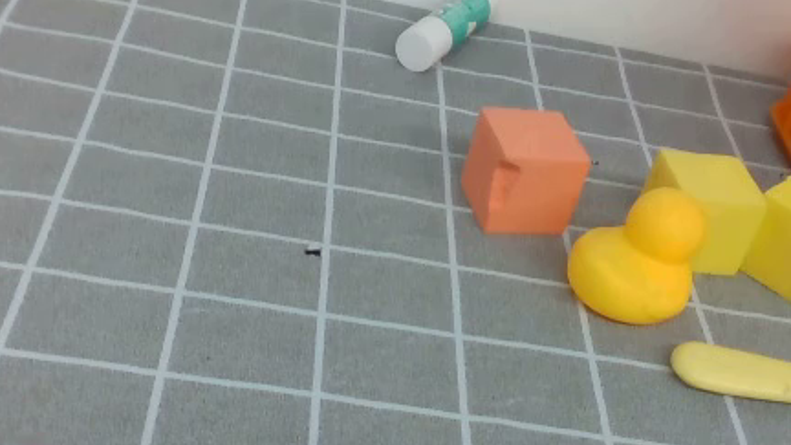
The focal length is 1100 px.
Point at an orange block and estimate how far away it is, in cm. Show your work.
Pixel: (526, 167)
Edges: (464, 168), (587, 174)
Size in the image = sqrt((587 - 464)^2 + (174 - 168)^2) = 123 px
Actual size: about 5.2 cm
Distance from the camera = focal length * actual size / size in the image = 1100 * 5.2 / 123 = 46.5 cm
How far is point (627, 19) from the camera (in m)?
0.593
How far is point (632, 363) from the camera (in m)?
0.403
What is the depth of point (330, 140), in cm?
47.6
